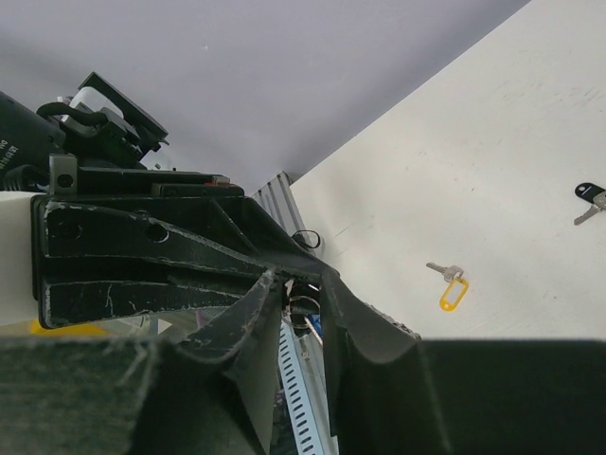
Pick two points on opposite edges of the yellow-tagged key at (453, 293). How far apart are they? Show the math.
Actual span: about 4.9 cm
Opposite edges: (444, 310), (463, 278)
Apparent span = sqrt((463 - 444)^2 + (310 - 278)^2) = 37 px
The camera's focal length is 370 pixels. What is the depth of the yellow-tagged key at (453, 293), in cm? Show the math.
Distance from the camera = focal length * actual span / apparent span = 370 * 4.9 / 37 = 49.0 cm
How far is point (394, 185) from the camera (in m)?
0.644
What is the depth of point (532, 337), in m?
0.406
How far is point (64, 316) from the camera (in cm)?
15.6
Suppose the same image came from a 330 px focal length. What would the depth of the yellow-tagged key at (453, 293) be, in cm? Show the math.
Distance from the camera = focal length * actual span / apparent span = 330 * 4.9 / 37 = 43.7 cm
